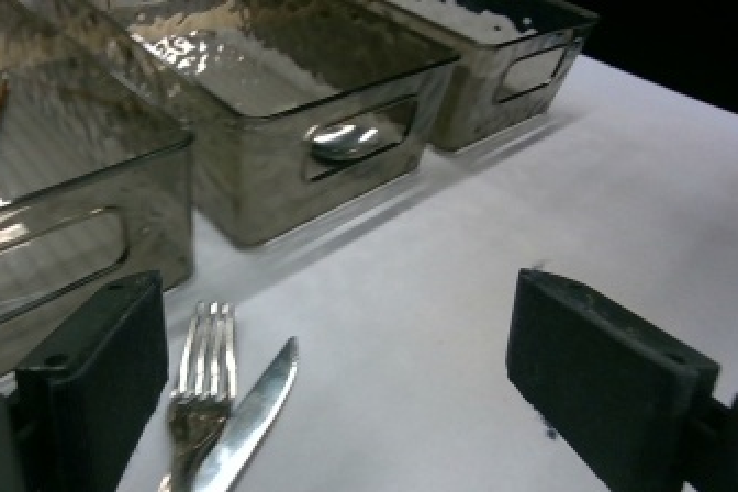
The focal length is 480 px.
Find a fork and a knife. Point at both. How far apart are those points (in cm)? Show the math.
Fork: pixel (205, 387), depth ≈ 19.2 cm
Knife: pixel (251, 422), depth ≈ 18.4 cm
Difference in the image plane ≈ 2.3 cm
Depth difference = 19.2 - 18.4 = 0.8 cm
Distance = sqrt(difference in the image plane^2 + depth difference^2) = sqrt(2.3^2 + 0.8^2) = 2.4 cm
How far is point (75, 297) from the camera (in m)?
0.183
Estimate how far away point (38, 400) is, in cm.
6.3
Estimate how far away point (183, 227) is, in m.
0.205
